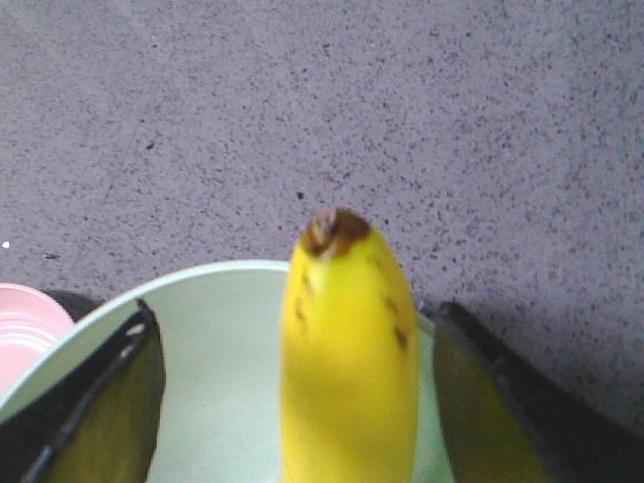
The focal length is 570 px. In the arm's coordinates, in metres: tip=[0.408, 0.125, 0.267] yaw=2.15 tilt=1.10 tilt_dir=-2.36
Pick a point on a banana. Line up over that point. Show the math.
Banana: at (348, 323)
Where the gripper would land: (290, 346)
Offset right in the picture: about 0.014 m
Offset up in the picture: about 0.001 m
Picture right, in the arm's axes = (cos(yaw), sin(yaw)) = (cos(2.15), sin(2.15)) = (-0.547, 0.837)
Picture up, in the arm's axes = (-sin(yaw), cos(yaw)) = (-0.837, -0.547)
Move = offset right * picture right + offset up * picture up = 0.014 * (-0.547, 0.837) + 0.001 * (-0.837, -0.547) = (-0.008, 0.011) m
New position = tip + move = (0.408, 0.125) + (-0.008, 0.011) = (0.400, 0.136) m
Length of the move = sqrt((-0.008)^2 + 0.011^2) = 0.014 m
Already lined up (within 0.02 m)? 0.014 < 0.02, so yes
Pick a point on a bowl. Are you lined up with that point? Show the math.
Bowl: at (217, 311)
Where the gripper would land: (290, 346)
Offset right in the picture: about -0.050 m
Offset up in the picture: about 0.047 m
Picture right, in the arm's axes = (cos(yaw), sin(yaw)) = (cos(2.15), sin(2.15)) = (-0.547, 0.837)
Picture up, in the arm's axes = (-sin(yaw), cos(yaw)) = (-0.837, -0.547)
Move = offset right * picture right + offset up * picture up = -0.050 * (-0.547, 0.837) + 0.047 * (-0.837, -0.547) = (-0.012, -0.068) m
New position = tip + move = (0.408, 0.125) + (-0.012, -0.068) = (0.396, 0.057) m
Length of the move = sqrt((-0.012)^2 + (-0.068)^2) = 0.069 m
Lined up (within 0.02 m)? 0.069 >= 0.02, so no
